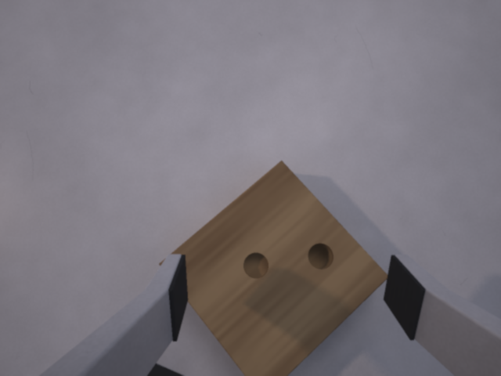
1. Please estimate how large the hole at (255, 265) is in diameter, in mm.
10
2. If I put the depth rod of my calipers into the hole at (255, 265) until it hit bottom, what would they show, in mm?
5
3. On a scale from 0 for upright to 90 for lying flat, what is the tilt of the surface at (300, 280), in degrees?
90
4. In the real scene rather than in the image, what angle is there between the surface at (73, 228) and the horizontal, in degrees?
0
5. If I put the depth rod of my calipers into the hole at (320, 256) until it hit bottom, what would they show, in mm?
9
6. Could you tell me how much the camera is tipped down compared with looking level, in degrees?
78
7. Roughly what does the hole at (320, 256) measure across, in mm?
10
